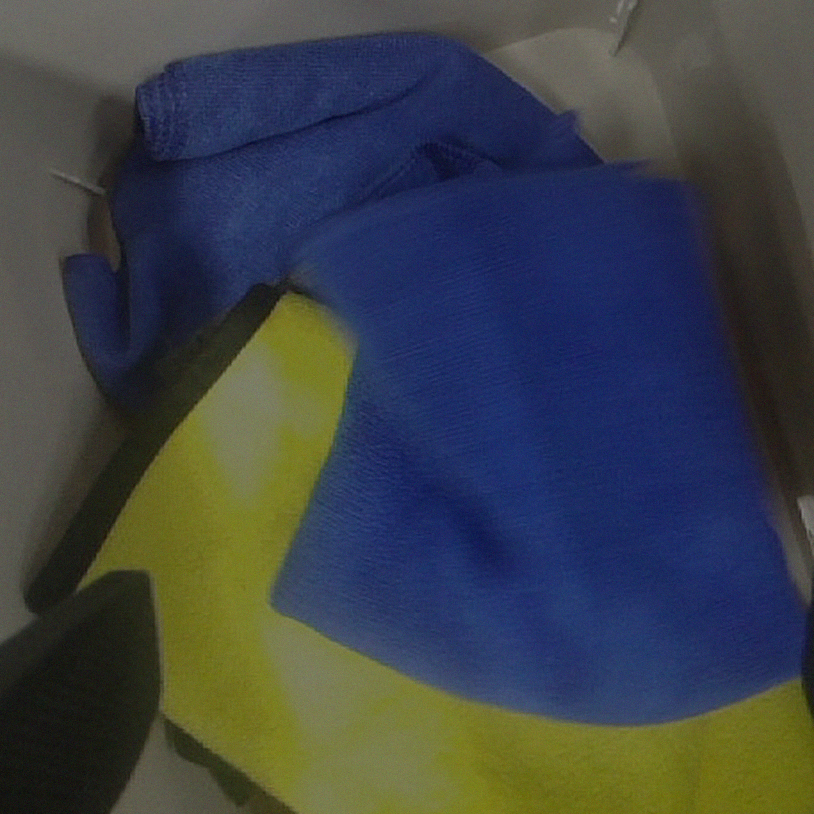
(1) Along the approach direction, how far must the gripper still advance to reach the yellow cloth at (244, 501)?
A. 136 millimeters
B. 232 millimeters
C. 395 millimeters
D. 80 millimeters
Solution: A. 136 millimeters
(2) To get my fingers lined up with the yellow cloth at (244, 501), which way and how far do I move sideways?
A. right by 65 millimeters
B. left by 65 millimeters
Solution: B. left by 65 millimeters
